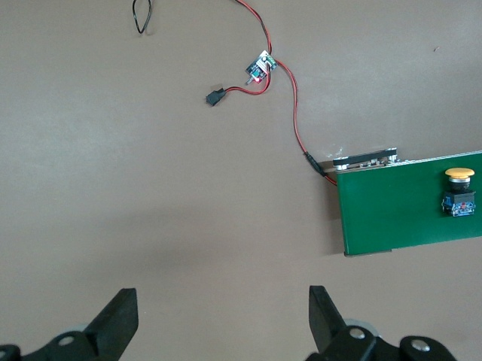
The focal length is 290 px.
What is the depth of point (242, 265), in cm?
59.9
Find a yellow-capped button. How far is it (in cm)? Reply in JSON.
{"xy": [457, 173], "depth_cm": 48.2}
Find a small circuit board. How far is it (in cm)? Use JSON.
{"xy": [257, 71], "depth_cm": 54.1}
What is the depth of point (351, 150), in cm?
56.2
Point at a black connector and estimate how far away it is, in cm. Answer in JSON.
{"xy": [216, 95], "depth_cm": 54.5}
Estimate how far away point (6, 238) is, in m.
0.61
